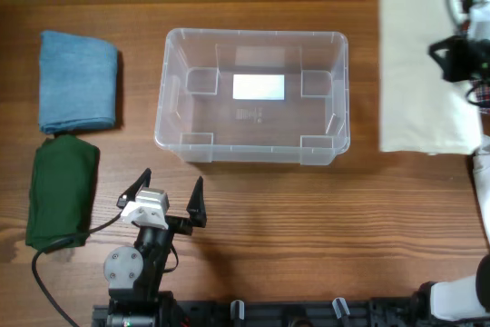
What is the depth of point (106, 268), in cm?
58.6
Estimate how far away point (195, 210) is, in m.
0.685
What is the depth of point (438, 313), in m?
0.652
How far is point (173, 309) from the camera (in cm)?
70.0
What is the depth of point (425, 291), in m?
0.714
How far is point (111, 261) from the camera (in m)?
0.590
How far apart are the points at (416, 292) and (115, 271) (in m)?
0.492
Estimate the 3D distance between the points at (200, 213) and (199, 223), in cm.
4.0
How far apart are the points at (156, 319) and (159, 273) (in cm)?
7.2
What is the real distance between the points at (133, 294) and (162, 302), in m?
0.080
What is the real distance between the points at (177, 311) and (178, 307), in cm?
0.8
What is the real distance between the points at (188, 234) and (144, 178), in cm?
12.8
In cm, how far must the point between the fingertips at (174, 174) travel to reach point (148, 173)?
4.9
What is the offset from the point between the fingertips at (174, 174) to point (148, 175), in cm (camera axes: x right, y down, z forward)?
-4.9, 0.2, 0.5
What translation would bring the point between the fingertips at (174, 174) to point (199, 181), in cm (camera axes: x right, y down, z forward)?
4.8, 1.1, -1.8
